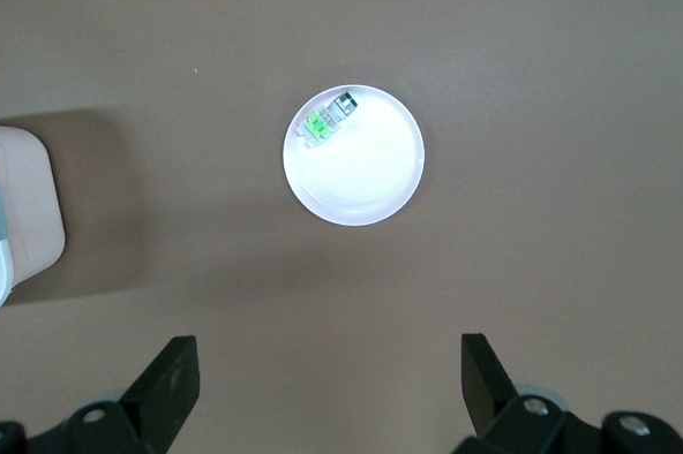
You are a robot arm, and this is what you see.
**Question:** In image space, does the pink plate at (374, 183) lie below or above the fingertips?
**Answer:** above

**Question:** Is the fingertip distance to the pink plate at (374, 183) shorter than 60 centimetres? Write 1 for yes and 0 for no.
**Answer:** 1

